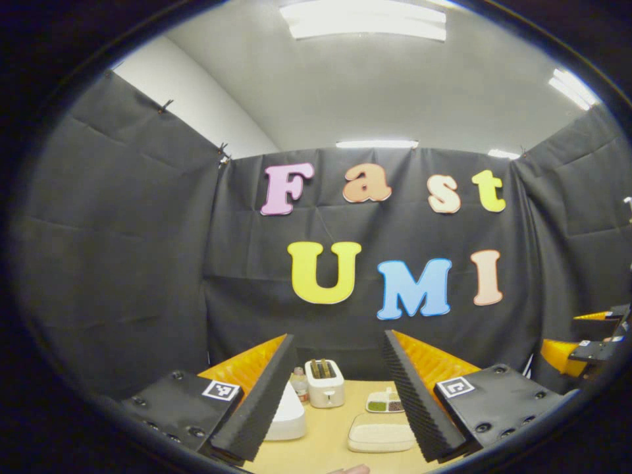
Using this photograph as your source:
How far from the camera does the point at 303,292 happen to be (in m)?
1.008

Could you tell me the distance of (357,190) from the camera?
3.516 feet

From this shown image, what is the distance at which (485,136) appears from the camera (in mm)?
2028

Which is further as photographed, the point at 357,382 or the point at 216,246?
the point at 216,246

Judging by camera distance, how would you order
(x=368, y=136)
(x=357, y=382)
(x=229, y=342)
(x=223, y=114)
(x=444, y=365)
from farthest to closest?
(x=368, y=136)
(x=223, y=114)
(x=229, y=342)
(x=357, y=382)
(x=444, y=365)

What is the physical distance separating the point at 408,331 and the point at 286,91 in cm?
291.3

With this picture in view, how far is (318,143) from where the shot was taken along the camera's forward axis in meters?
3.015

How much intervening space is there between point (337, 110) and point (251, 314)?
273.3 cm

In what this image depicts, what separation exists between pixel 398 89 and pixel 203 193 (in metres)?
2.418

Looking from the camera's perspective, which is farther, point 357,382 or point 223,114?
point 223,114

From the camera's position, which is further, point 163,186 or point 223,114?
point 223,114

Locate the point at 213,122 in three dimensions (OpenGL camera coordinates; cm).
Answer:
(-109.4, 133.1, -169.2)

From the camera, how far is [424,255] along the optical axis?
90.1cm

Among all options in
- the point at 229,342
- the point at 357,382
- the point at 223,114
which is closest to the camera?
the point at 357,382

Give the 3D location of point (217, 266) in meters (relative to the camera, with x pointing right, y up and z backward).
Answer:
(-0.589, -0.192, -1.148)

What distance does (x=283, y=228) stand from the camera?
112.0cm

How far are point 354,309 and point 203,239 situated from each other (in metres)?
0.975

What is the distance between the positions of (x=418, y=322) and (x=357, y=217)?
2.183ft

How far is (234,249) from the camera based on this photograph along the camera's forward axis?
1153mm

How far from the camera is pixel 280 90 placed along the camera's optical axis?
196.9 cm

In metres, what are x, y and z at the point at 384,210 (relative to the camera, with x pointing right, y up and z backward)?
(0.339, 0.150, -1.009)

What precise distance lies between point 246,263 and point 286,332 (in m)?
0.476

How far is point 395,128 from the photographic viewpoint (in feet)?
8.090
